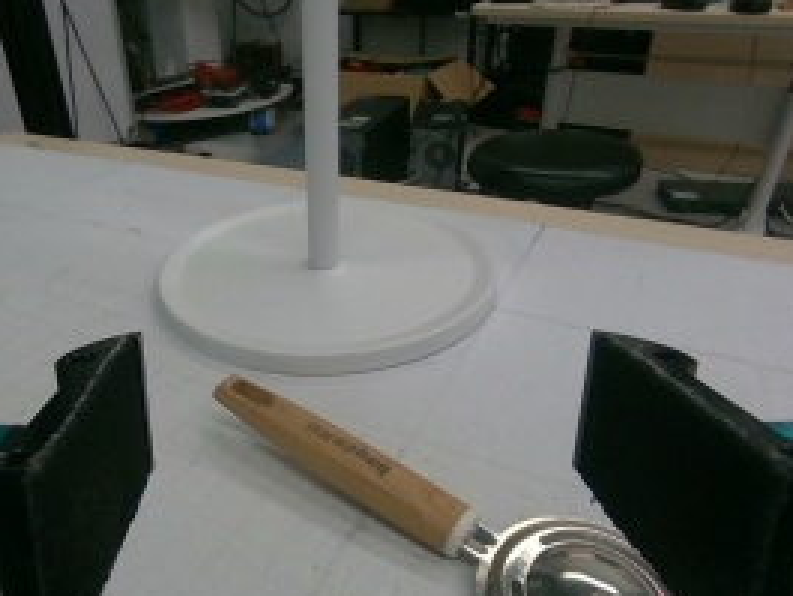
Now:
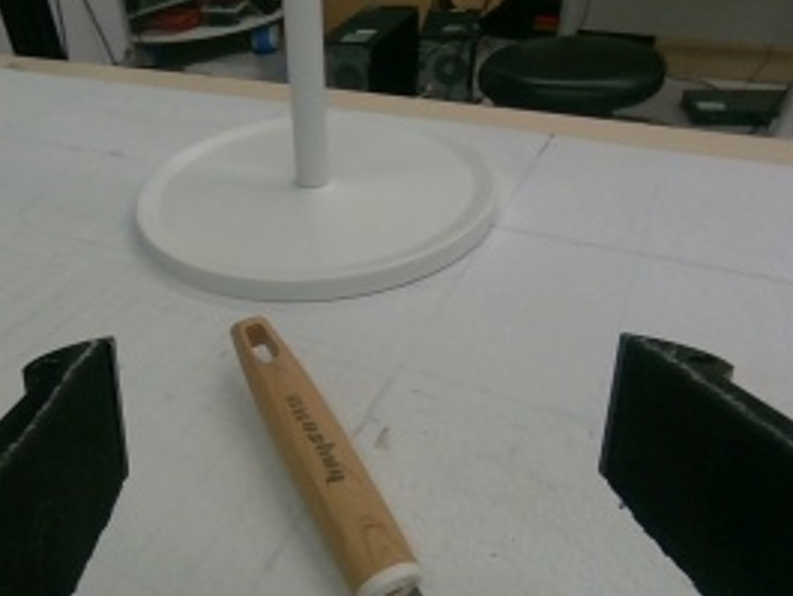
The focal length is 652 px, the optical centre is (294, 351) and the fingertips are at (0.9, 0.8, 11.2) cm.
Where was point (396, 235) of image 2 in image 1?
[404, 314]
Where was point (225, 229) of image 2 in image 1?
[244, 304]
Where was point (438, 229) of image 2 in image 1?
[443, 310]
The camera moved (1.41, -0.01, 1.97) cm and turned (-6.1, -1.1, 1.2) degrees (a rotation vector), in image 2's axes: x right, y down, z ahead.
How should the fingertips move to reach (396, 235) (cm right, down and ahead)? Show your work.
Match in image 1: (404, 314)
Lens distortion: small
With the camera's turn undone = (404, 314) rotated by (6.1, 1.1, -1.2) degrees = (417, 241)
Shift in x = 417 - 396 = 21 px
Pixels from centre = 417 - 294 = 123 px
Depth = (focal length · move right - pixels from centre · move ahead) / shift = (652 · 1.41 - 123 · 1.97) / 21 = (919.32 - 242.31) / 21 = 677.01 / 21 = 32.2 cm
Right of the camera = (x - centre x) · depth / focal length = (396 - 294) · 32.2 / 652 = 5.0 cm
Down from the camera = (y - centre y) · depth / focal length = (235 - 351) · 32.2 / 652 = -5.7 cm
From the fingertips = (right, down, depth) - fingertips = (5.0, -5.7, 32.2) - (0.9, 0.8, 11.2) = (4.1, -6.5, 21.0) cm
Between the fingers? no
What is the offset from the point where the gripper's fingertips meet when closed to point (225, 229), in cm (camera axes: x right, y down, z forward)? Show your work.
Match in image 1: (244, 304)
Lens distortion: small
With the camera's turn undone = (244, 304) rotated by (6.1, 1.1, -1.2) degrees = (254, 234)
Shift in x = 254 - 225 = 29 px
Pixels from centre = 254 - 294 = -40 px
Depth = (focal length · move right - pixels from centre · move ahead) / shift = (652 · 1.41 - (-40) · 1.97) / 29 = (919.32 - (-78.8)) / 29 = 998.12 / 29 = 34.4 cm
Right of the camera = (x - centre x) · depth / focal length = (225 - 294) · 34.4 / 652 = -3.6 cm
Down from the camera = (y - centre y) · depth / focal length = (229 - 351) · 34.4 / 652 = -6.4 cm
From the fingertips = (right, down, depth) - fingertips = (-3.6, -6.4, 34.4) - (0.9, 0.8, 11.2) = (-4.5, -7.2, 23.2) cm
Between the fingers? no
